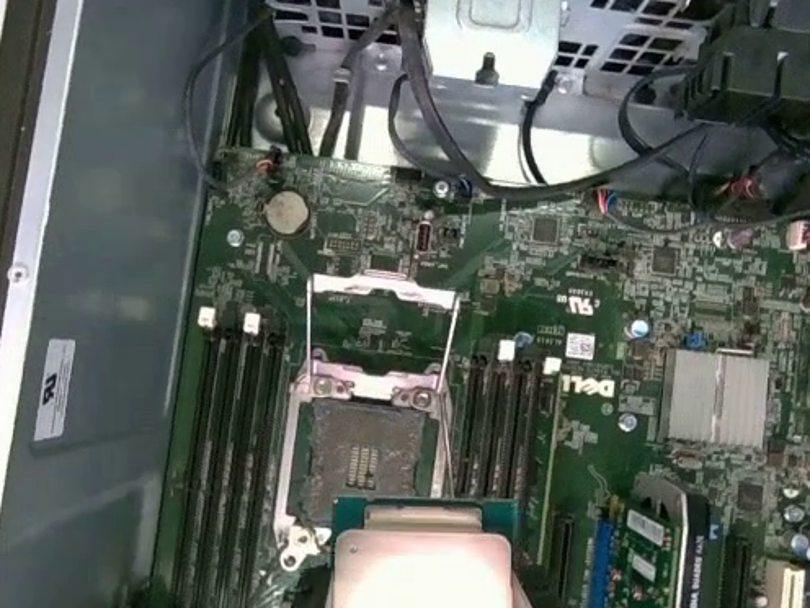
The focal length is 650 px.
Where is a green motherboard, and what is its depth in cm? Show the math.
Pixel: (394, 340)
Endpoints: (179, 389), (808, 464)
Apparent size = sqrt((808 - 179)^2 + (464 - 389)^2) = 633 px
Physical size: about 29.7 cm
Distance from the camera = focal length * physical size / apparent size = 650 * 29.7 / 633 = 30.5 cm
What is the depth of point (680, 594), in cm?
23.0
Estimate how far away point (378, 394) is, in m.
0.30
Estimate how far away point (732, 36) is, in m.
0.24
